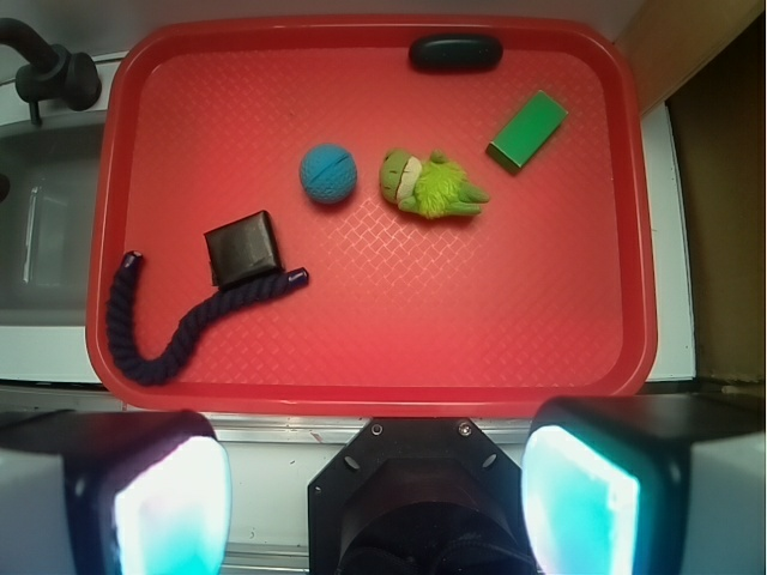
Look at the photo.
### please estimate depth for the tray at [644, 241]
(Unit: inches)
11.2 in.

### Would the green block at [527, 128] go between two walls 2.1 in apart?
Yes.

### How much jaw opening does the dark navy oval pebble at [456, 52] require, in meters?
0.027 m.

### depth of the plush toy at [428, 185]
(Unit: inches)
11.0 in.

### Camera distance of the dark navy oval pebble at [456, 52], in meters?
0.299 m.

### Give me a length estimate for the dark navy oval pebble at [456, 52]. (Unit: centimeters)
7.3 cm.

